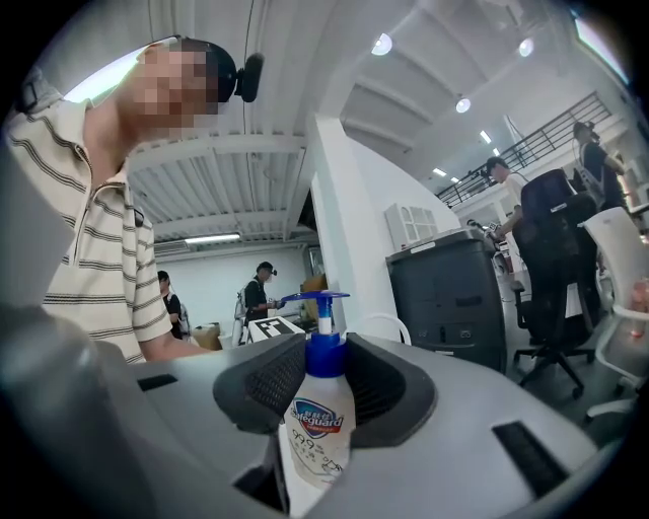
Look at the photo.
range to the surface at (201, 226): 2561 millimeters
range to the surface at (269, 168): 1878 millimeters
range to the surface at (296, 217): 2948 millimeters
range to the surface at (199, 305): 3202 millimeters
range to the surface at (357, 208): 890 millimeters
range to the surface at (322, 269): 2638 millimeters
